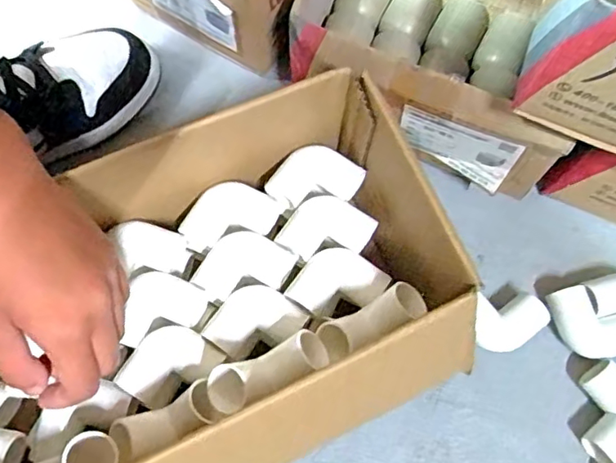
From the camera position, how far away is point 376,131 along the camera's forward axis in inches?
14.59

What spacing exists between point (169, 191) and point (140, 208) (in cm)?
2.3

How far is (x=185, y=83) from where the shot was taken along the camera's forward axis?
51.1 centimetres

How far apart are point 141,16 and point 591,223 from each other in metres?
0.446

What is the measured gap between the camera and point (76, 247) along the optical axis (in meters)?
0.283

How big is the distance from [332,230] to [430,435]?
0.167 meters

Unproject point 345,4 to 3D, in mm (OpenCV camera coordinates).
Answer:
(31, -190, 468)

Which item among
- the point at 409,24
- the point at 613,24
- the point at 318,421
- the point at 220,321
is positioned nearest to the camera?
the point at 613,24

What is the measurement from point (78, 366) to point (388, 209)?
0.227 m

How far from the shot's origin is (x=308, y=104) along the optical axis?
14.98 inches

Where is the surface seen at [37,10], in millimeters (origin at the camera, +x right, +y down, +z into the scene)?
(-267, -217, 551)

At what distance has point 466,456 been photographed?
0.409 m

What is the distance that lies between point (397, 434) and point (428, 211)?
0.173 metres

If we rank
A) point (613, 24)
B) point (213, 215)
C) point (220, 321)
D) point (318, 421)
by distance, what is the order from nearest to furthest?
point (613, 24)
point (318, 421)
point (220, 321)
point (213, 215)

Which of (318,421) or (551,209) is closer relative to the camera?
(318,421)

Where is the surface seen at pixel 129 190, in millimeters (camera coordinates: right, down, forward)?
(-118, -27, 370)

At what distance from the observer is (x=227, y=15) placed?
0.442m

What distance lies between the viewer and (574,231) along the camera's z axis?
0.463 metres

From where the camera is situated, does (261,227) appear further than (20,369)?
Yes

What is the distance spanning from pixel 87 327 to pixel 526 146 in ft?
0.999

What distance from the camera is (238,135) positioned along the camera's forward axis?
0.375 metres

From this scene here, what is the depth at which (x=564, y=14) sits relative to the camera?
291 mm

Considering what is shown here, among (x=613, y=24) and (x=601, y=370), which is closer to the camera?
(x=613, y=24)
